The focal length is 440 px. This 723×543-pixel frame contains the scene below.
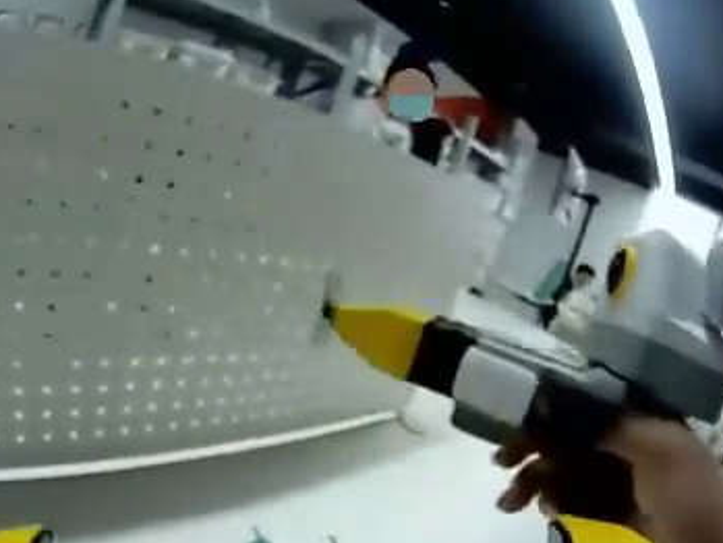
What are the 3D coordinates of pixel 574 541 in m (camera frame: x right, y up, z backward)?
(0.055, -0.063, -0.084)

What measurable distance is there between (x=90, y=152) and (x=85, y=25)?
2578mm

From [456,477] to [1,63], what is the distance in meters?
0.685

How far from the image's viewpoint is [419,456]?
23.43 inches

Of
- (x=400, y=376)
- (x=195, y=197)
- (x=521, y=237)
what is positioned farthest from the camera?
(x=521, y=237)

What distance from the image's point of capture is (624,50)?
284.3 centimetres

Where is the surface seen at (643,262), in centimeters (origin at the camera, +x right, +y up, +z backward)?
(11.6, 0.7, -15.4)

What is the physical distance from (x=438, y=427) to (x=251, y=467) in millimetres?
363

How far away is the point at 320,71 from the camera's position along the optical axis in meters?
3.026

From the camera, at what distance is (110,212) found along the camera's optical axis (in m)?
0.279

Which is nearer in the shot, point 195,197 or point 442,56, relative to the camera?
point 195,197

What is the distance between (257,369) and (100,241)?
22.0 centimetres

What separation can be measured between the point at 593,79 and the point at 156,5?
367.2cm

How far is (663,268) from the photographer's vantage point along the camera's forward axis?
145mm

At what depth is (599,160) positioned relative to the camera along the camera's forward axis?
16.226ft

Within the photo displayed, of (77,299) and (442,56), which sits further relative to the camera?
(442,56)

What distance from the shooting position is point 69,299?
0.908 ft

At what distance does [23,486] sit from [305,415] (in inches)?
13.55

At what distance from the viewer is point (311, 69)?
9.943 ft

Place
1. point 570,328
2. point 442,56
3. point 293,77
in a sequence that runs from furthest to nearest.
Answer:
1. point 442,56
2. point 570,328
3. point 293,77

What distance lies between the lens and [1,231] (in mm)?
223

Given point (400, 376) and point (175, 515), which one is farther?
point (175, 515)

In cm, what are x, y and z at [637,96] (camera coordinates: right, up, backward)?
(268.4, 173.4, -339.3)
